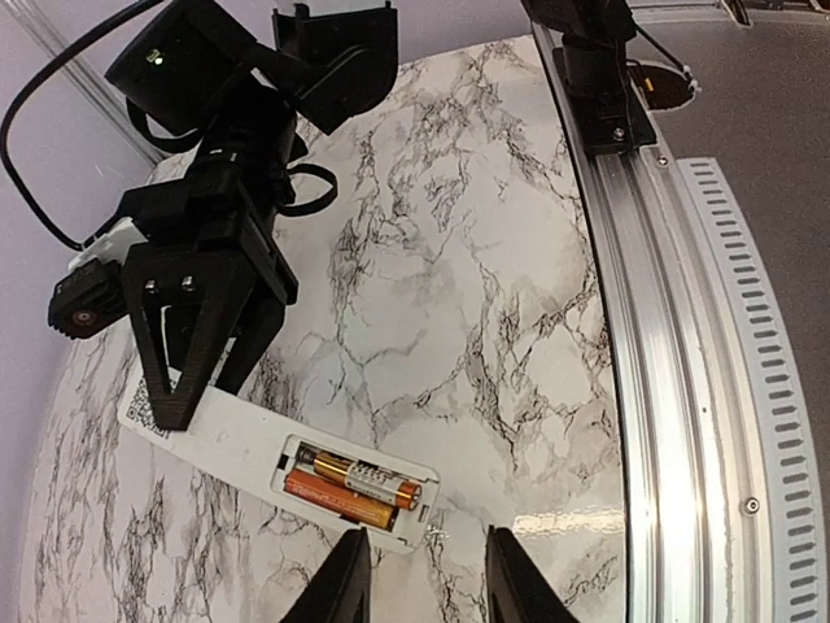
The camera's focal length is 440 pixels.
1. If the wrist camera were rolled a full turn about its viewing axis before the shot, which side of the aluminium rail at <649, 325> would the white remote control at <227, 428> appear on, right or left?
left
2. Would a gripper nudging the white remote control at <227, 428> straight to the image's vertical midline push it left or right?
right
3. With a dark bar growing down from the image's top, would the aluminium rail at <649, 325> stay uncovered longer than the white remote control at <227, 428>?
no
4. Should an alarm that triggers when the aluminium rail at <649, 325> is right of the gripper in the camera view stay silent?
no
